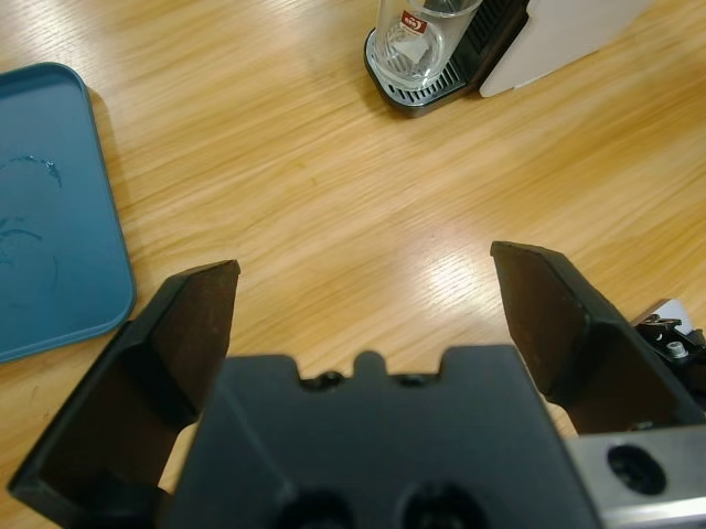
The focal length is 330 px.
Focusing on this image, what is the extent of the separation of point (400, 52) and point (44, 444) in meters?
0.30

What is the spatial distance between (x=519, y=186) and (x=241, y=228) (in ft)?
0.89

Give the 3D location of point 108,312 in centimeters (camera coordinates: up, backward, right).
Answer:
(-2.2, -26.6, -20.5)

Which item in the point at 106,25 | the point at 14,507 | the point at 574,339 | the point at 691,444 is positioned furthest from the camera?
the point at 106,25

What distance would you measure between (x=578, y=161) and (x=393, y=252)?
0.22 metres

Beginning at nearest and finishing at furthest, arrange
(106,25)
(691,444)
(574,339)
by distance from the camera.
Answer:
(691,444)
(574,339)
(106,25)

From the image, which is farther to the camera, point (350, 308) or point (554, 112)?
point (554, 112)

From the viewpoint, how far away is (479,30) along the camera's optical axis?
0.852 feet

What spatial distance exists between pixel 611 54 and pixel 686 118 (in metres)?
0.12

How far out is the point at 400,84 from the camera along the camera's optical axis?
0.944 feet

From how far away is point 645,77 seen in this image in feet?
1.18

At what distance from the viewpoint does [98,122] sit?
0.28 metres

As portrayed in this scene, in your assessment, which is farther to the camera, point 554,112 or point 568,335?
point 554,112

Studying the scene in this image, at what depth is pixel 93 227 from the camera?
26.9 cm

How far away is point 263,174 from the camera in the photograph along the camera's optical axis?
29.5cm

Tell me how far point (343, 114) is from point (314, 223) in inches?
4.27

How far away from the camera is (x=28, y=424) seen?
0.829 feet

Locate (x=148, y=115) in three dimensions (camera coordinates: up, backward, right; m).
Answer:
(0.149, -0.285, -0.185)

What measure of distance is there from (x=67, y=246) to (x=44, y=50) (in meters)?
0.18

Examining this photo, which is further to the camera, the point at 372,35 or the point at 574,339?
the point at 372,35

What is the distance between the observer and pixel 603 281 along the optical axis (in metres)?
0.33

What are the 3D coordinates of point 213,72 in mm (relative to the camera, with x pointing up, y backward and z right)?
(193, -295, -133)

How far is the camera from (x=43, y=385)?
0.26 m
